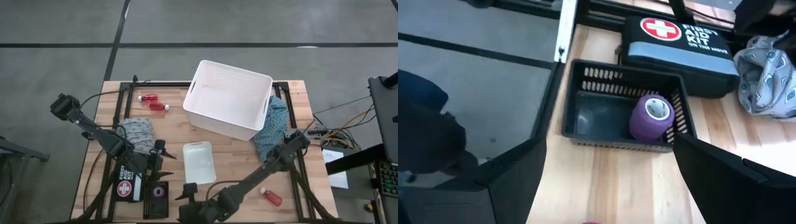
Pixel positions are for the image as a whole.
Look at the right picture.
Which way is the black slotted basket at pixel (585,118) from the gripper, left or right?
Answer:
Left.
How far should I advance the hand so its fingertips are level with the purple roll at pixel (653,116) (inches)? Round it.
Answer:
5 in.
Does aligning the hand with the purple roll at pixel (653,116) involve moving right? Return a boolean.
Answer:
True
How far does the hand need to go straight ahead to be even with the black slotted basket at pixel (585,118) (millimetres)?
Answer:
162 mm.
